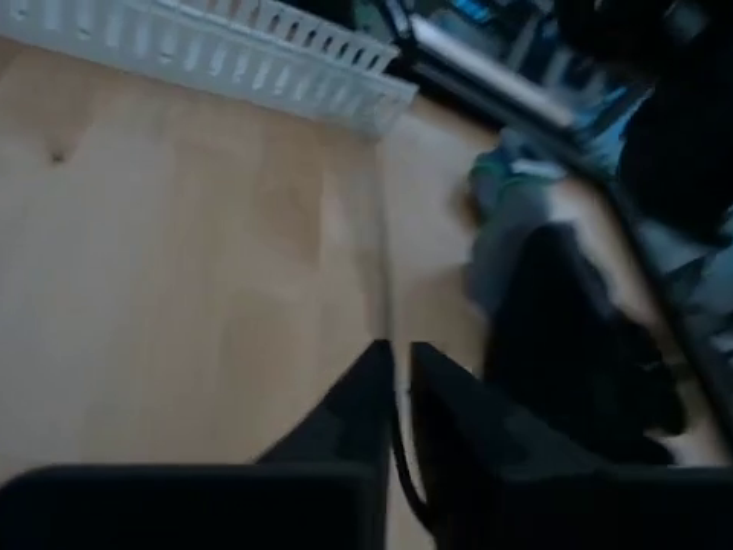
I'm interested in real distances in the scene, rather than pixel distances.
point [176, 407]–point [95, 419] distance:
0.029 meters.
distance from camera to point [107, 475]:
0.035 meters.
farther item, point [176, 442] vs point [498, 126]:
Point [498, 126].
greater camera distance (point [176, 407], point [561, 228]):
Point [561, 228].
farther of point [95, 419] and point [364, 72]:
Point [364, 72].
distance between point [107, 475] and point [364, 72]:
0.337 meters.
